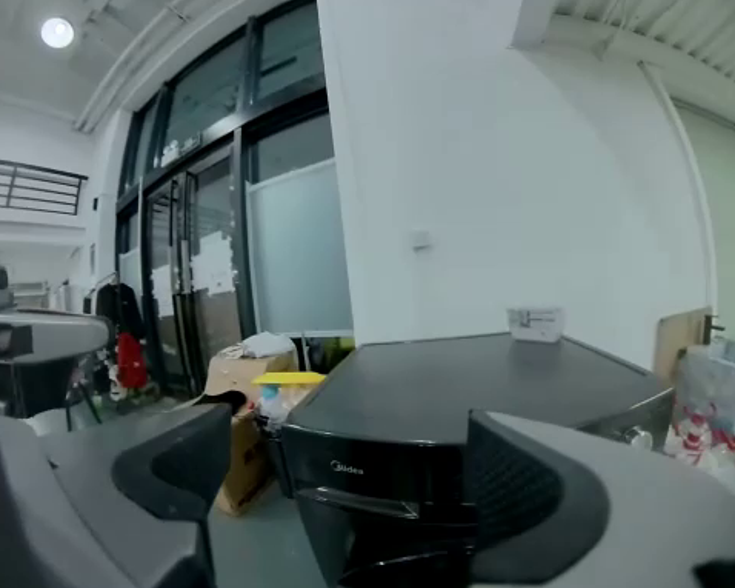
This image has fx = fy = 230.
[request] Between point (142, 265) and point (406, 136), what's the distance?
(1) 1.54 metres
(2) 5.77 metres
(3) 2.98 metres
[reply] 3
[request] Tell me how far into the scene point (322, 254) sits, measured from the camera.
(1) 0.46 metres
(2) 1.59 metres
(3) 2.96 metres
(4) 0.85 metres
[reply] 2
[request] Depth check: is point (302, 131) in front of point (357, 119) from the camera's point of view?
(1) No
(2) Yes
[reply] 1
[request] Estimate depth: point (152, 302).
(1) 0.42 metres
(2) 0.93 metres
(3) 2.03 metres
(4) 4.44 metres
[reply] 3
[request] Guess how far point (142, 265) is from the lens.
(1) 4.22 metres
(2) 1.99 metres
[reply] 2
